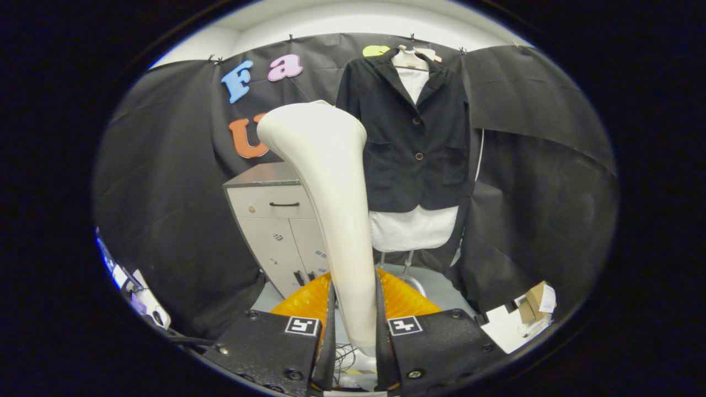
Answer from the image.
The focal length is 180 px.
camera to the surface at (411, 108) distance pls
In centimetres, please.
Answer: Somewhere near 42.0 cm.
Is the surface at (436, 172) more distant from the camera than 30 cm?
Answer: Yes.
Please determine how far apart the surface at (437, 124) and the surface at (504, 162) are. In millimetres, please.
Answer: About 675 mm apart.
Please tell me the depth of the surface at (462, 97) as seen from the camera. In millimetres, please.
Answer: Roughly 434 mm from the viewpoint.
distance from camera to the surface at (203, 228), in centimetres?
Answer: I'd estimate 78.5 cm.
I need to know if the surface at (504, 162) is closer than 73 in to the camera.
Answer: Yes.
